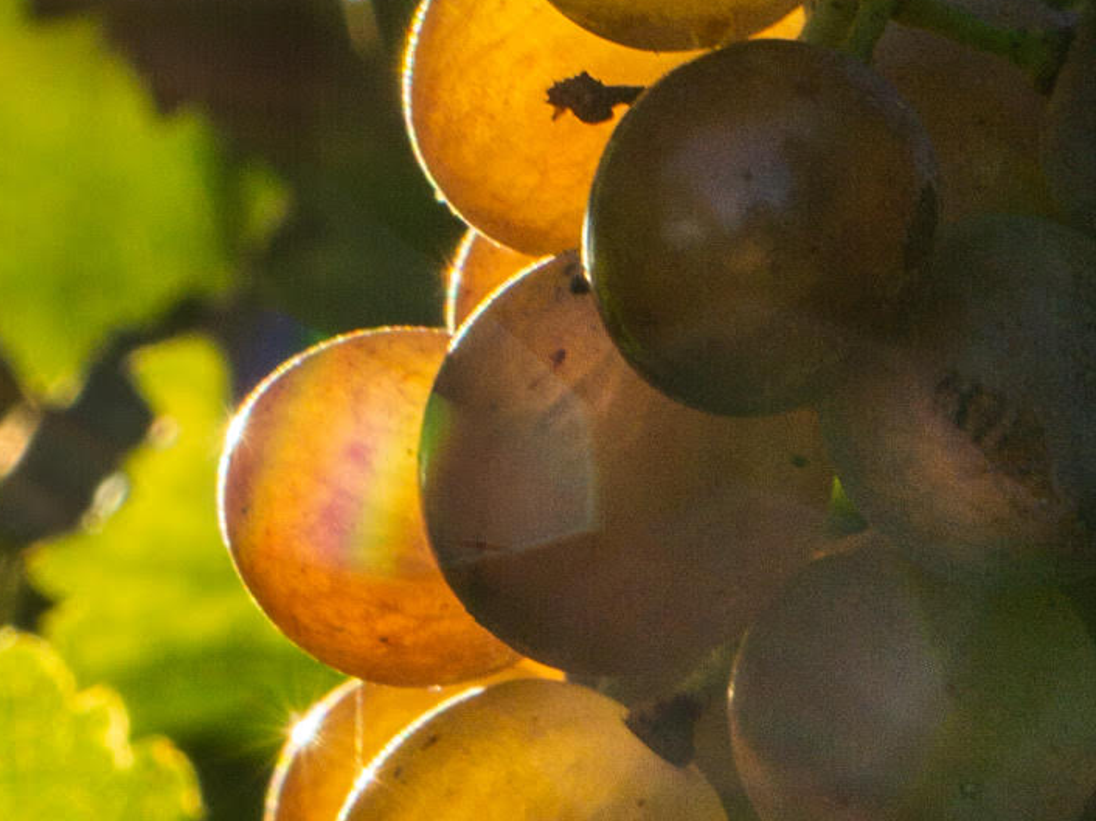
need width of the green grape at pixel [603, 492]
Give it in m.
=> Approximately 0.015 m.
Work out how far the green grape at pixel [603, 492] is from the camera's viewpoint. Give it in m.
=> Approximately 0.132 m.
